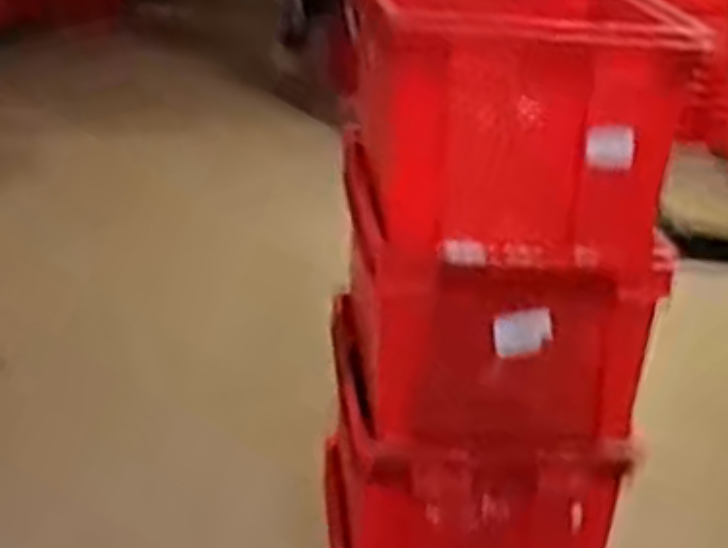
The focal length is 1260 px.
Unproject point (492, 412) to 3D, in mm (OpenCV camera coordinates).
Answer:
(189, 204, 1839)

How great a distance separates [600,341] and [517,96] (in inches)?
15.30

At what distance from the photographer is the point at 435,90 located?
162.8 cm

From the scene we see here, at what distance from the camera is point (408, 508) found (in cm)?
187.0

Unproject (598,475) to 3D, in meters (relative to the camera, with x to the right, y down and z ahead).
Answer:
(0.353, 0.301, 1.862)

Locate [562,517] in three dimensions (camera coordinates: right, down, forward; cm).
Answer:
(30.0, 36.9, 188.0)

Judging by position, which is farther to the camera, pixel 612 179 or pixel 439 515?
pixel 439 515

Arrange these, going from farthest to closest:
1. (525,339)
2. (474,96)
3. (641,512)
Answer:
(641,512)
(525,339)
(474,96)

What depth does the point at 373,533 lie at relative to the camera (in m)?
1.92

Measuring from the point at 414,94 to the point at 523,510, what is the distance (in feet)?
2.14

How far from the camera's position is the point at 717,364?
2.73 m

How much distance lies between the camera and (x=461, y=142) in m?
1.65

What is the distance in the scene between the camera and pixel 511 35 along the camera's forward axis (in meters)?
1.58

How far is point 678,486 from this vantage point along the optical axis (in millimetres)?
2783

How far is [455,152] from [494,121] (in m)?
0.07

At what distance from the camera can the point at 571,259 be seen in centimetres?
171.2

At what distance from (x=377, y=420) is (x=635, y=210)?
47.5cm

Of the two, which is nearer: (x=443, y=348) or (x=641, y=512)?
(x=443, y=348)

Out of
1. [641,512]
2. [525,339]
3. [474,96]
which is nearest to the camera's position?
[474,96]

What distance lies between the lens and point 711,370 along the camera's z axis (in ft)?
8.96

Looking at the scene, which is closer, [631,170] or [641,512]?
[631,170]

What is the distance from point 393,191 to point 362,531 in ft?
1.77

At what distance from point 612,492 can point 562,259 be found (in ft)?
1.33
